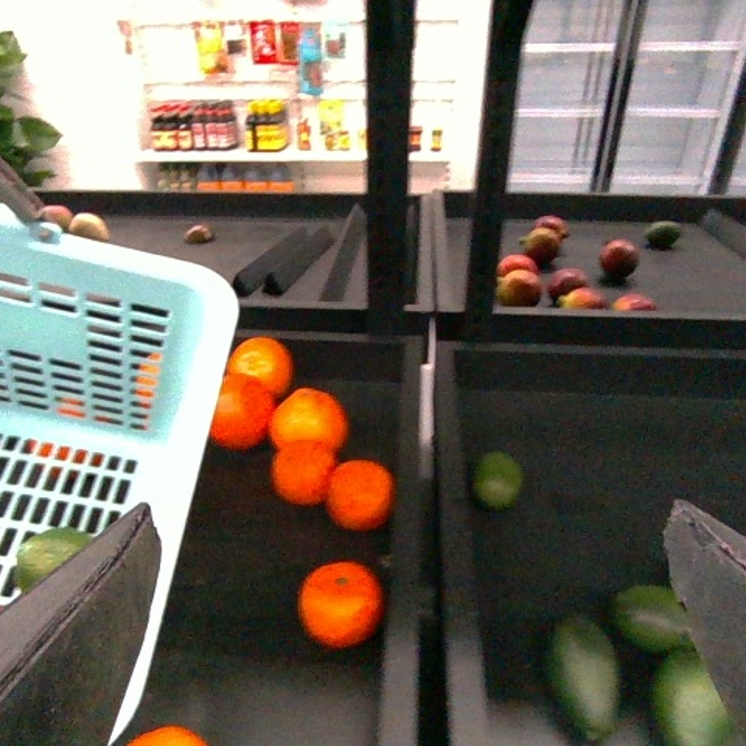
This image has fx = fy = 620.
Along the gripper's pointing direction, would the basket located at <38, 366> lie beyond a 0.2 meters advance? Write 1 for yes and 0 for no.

1

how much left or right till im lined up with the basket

Left: 0.241 meters

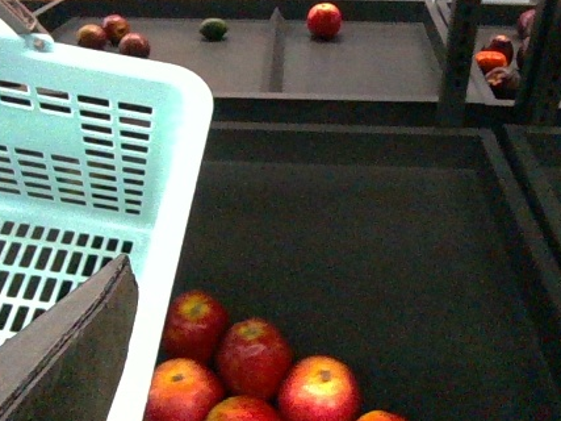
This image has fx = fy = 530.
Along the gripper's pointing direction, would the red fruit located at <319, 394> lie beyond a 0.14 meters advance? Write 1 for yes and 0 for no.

1

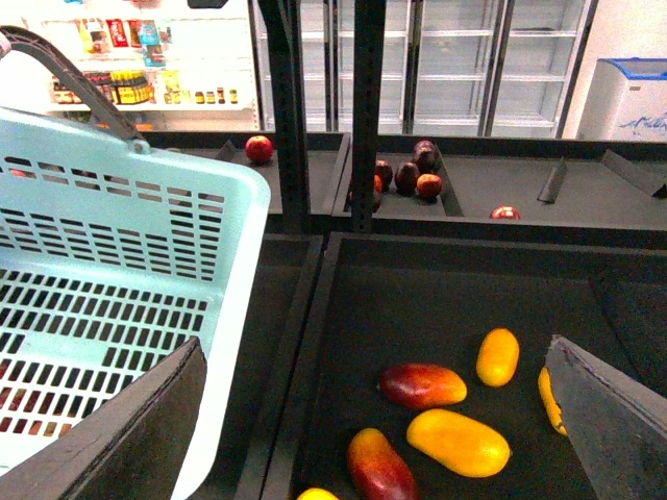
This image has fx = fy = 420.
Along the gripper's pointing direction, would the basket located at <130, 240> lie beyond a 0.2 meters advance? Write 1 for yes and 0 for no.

1

